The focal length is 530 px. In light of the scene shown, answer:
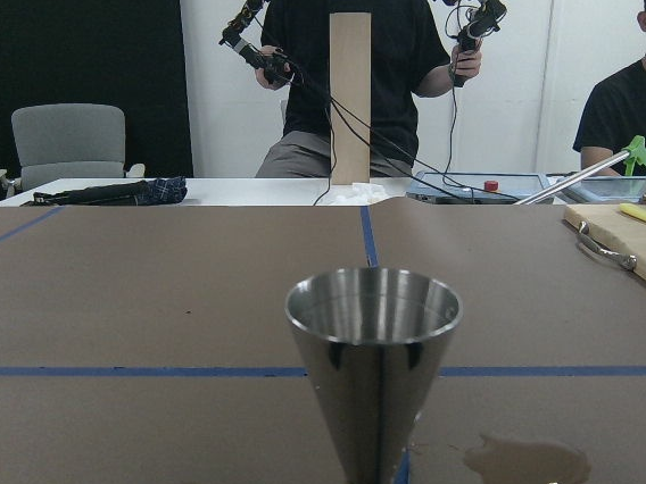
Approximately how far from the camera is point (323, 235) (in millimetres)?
579

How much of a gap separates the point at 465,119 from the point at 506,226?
2037 millimetres

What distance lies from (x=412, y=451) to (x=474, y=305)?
6.96 inches

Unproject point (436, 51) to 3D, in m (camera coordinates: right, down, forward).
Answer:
(0.336, -0.565, 1.555)

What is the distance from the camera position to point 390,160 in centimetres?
153.7

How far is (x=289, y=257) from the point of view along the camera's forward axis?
0.517 m

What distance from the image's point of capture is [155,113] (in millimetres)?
2371

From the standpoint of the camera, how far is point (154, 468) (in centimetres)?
24.9

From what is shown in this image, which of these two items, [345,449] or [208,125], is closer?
[345,449]

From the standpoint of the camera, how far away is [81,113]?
2.237m

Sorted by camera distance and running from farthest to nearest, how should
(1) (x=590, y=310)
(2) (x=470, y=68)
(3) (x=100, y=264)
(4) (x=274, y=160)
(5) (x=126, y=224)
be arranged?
(4) (x=274, y=160) > (2) (x=470, y=68) > (5) (x=126, y=224) > (3) (x=100, y=264) > (1) (x=590, y=310)

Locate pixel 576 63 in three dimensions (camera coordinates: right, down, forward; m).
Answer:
(1.172, -0.830, 2.408)

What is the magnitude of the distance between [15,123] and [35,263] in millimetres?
2002

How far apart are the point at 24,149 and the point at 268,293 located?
2.181 m

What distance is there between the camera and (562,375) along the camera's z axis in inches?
12.33

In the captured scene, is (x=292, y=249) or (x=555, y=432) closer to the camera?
(x=555, y=432)

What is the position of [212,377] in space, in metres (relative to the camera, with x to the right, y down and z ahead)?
(-0.066, 0.081, 0.320)

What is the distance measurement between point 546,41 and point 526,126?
0.389m

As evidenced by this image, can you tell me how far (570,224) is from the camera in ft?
1.987

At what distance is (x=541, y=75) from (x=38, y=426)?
8.527 feet

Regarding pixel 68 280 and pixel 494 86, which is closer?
pixel 68 280

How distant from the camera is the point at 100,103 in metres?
2.352

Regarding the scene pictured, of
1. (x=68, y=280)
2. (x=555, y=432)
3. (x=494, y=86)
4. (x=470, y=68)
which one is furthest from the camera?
(x=494, y=86)
